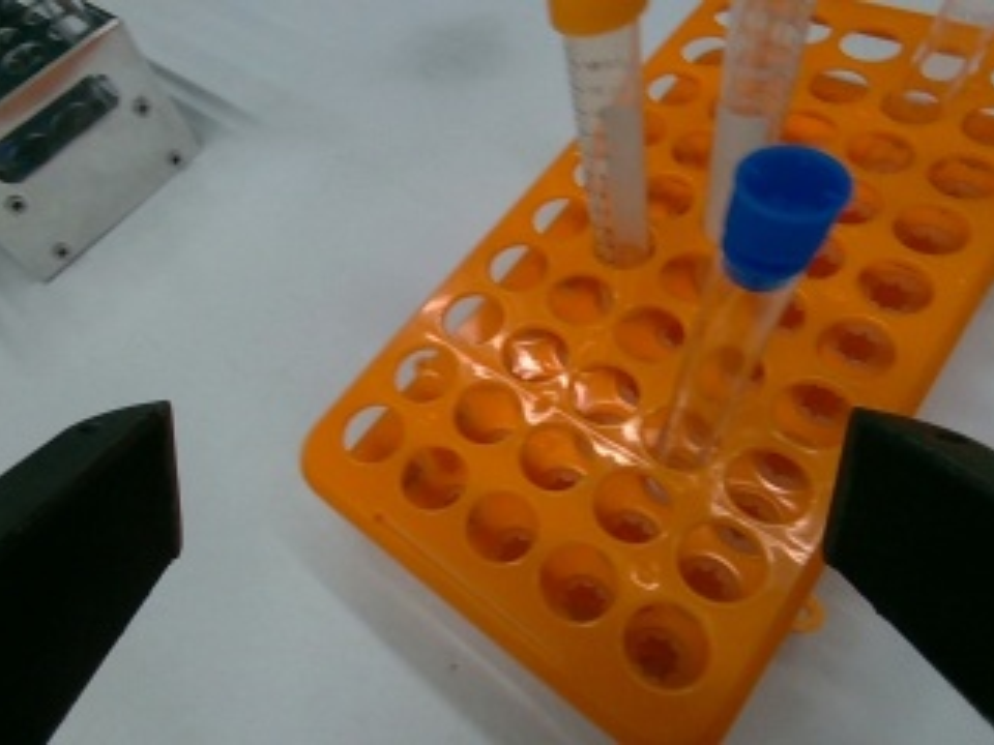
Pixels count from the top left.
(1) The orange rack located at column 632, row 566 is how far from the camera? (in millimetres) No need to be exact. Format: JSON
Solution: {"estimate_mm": 154}
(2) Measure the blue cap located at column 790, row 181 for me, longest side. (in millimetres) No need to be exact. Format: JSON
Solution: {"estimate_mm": 22}
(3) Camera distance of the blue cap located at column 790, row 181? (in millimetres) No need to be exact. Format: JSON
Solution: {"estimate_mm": 101}
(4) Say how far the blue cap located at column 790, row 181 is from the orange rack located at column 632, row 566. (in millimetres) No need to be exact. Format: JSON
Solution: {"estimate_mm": 91}
